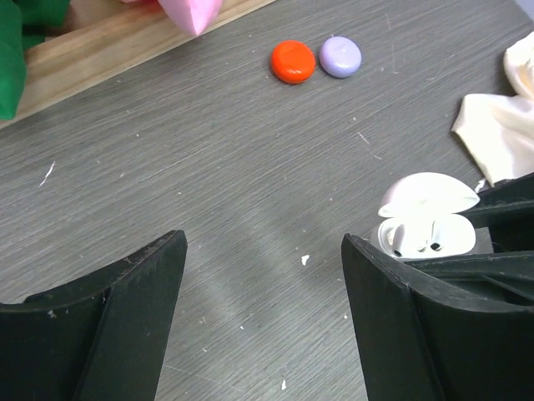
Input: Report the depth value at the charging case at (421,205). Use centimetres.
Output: 15.5 centimetres
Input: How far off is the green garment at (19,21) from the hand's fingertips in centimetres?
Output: 24.0 centimetres
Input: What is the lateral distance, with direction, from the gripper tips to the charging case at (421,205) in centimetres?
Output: right 7.6 centimetres
